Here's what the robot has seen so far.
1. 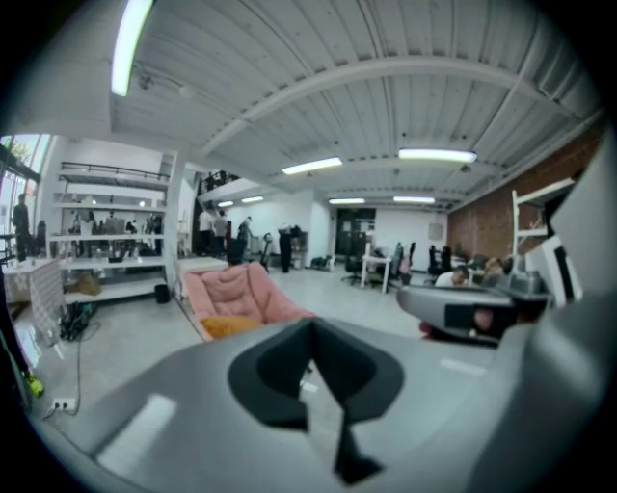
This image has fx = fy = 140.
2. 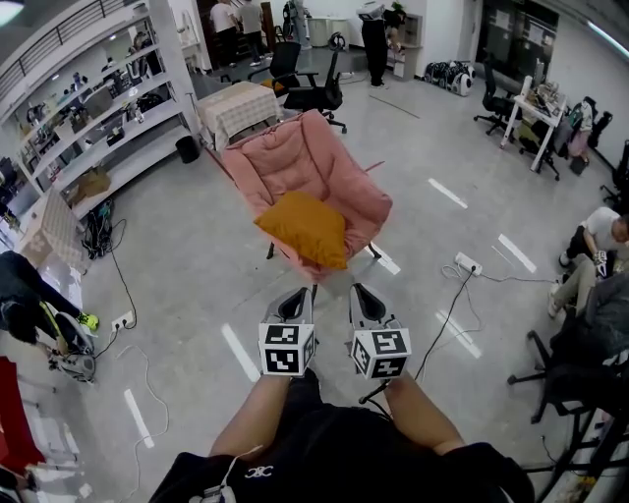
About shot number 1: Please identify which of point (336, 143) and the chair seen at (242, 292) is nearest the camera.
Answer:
chair seen at (242, 292)
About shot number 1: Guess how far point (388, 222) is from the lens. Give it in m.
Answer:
4.97
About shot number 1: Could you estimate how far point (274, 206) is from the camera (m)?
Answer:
4.99
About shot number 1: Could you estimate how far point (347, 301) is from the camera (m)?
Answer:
2.40
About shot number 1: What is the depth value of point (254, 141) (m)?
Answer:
2.24
